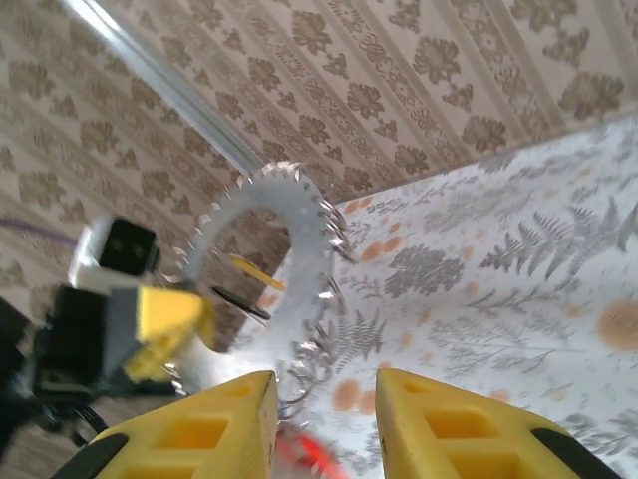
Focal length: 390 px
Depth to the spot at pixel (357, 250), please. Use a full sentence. In this image, the depth of the spot at pixel (357, 250) is roughly 0.660 m.
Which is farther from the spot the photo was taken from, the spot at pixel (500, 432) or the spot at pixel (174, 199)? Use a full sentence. Depth comparison of the spot at pixel (500, 432) and the spot at pixel (174, 199): the farther is the spot at pixel (174, 199).
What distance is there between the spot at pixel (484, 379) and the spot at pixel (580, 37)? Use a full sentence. A straight line from the spot at pixel (484, 379) to the spot at pixel (580, 37) would be 0.392 m long.
